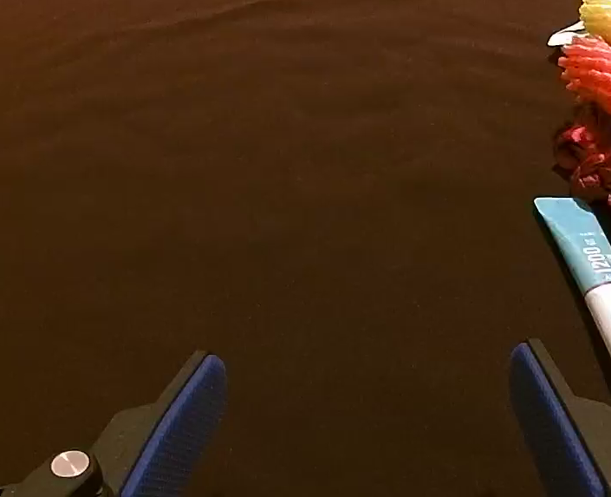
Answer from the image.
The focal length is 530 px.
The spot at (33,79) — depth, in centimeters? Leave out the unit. 29
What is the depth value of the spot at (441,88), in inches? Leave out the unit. 10
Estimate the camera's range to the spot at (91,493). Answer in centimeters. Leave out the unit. 7
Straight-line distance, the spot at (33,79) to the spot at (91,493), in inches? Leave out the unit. 12
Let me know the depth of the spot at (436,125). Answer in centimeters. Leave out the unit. 22
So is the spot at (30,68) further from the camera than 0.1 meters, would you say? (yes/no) Yes.
